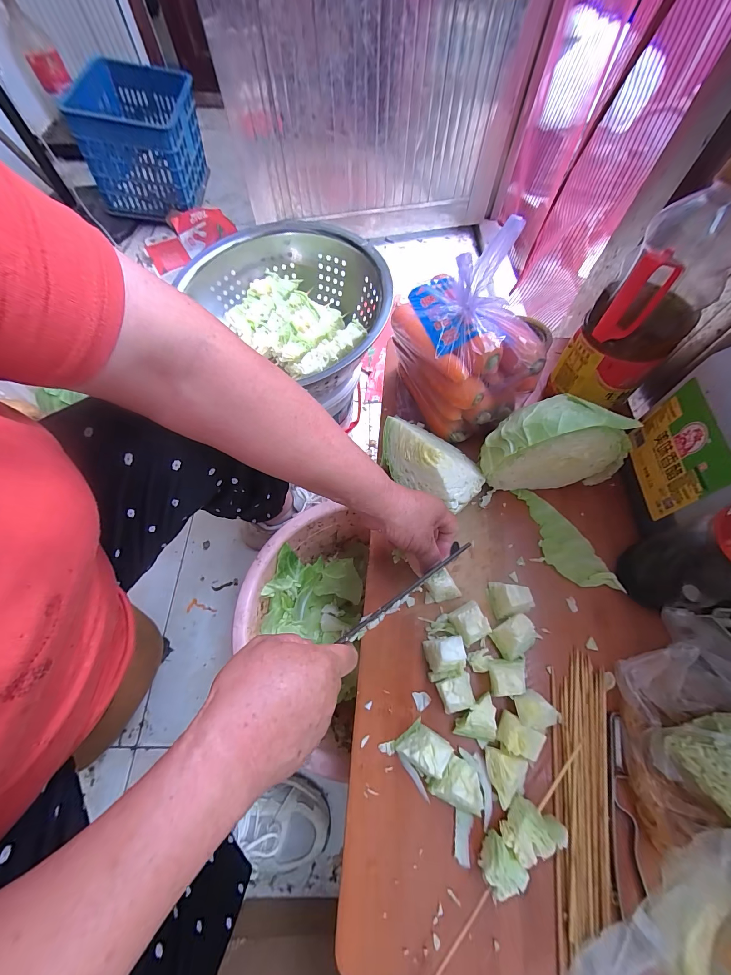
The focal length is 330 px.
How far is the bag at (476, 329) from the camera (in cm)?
42.4
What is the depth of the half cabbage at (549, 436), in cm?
39.9
